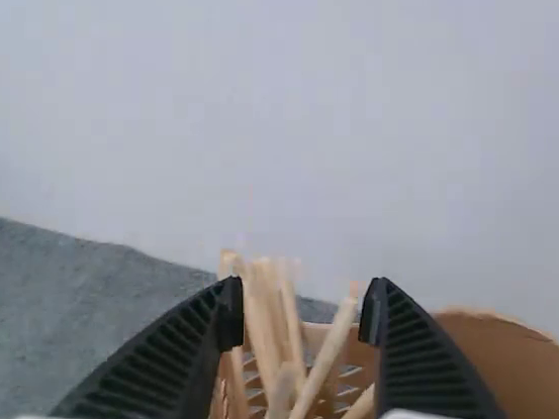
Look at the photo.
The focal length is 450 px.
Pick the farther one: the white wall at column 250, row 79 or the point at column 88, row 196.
point at column 88, row 196
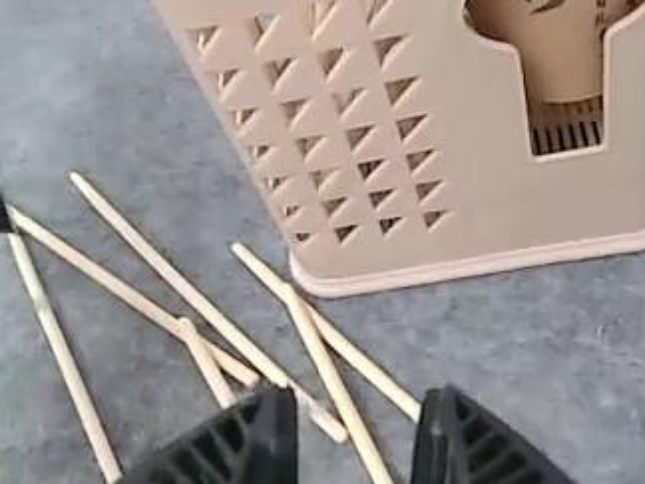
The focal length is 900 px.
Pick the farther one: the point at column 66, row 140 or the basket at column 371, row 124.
point at column 66, row 140
